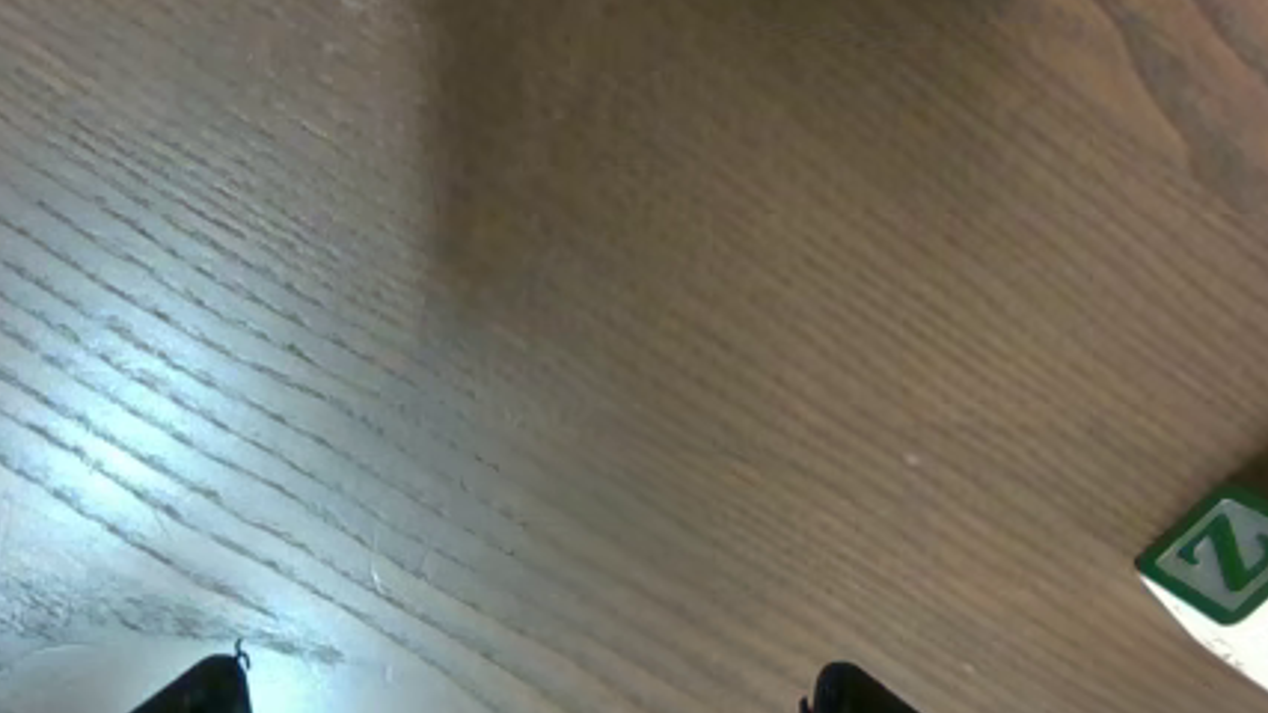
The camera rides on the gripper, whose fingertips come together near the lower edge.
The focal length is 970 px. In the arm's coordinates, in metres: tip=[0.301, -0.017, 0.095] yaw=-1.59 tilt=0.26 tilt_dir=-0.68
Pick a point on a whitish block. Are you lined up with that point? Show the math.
Whitish block: pixel (1266, 586)
Spot straight below the gripper: (442, 408)
Error right in the image ≈ 0.172 m
Error up in the image ≈ -0.038 m
Image right, in the arm's axes = (cos(yaw), sin(yaw)) = (cos(-1.59), sin(-1.59)) = (-0.019, -1.000)
Image up, in the arm's axes = (-sin(yaw), cos(yaw)) = (1.000, -0.019)
Move = error right × image right + error up × image up = 0.172 × (-0.019, -1.000) + (-0.038) × (1.000, -0.019) = (-0.041, -0.171) m
Goal = tip + move = (0.301, -0.017) + (-0.041, -0.171) = (0.260, -0.188) m
Length of the move = √((-0.041)² + (-0.171)²) = 0.176 m
Lined up (within 0.02 m)? 0.176 ≥ 0.02, so no
